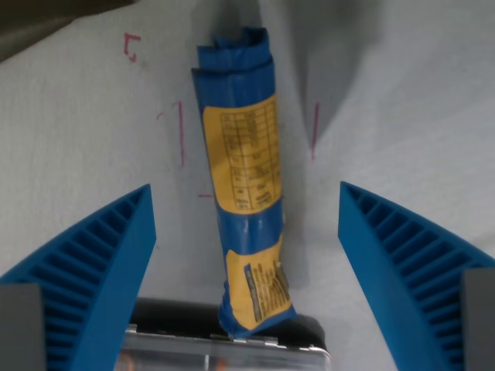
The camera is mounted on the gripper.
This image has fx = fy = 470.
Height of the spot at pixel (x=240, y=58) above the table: 35mm.
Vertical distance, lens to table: 219mm.
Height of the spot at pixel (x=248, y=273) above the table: 33mm.
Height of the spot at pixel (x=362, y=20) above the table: 0mm.
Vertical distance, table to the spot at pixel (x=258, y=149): 35mm.
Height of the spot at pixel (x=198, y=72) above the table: 22mm.
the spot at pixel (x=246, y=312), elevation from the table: 31mm.
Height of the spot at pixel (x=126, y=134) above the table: 0mm.
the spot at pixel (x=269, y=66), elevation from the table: 31mm.
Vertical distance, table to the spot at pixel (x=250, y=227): 35mm.
